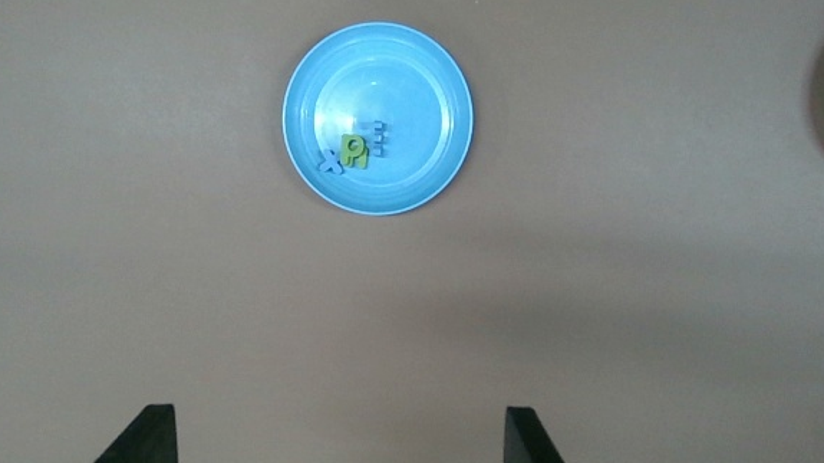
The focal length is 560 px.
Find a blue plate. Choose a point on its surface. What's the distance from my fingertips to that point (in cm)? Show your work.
Where the fingertips would meet: at (340, 438), depth: about 16.4 cm
Blue plate: at (414, 92), depth: about 59.5 cm
Forward = object depth - fingertip depth = 59.5 - 16.4 = 43.1 cm
Right of the fingertips: about 5.2 cm
Down from the fingertips: about -20.6 cm
Total distance = sqrt(forward^2 + right^2 + down^2) = sqrt(43.1^2 + 5.2^2 + (-20.6)^2) = 48.1 cm
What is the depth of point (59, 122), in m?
0.605
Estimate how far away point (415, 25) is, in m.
0.594
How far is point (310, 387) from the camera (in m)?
0.640
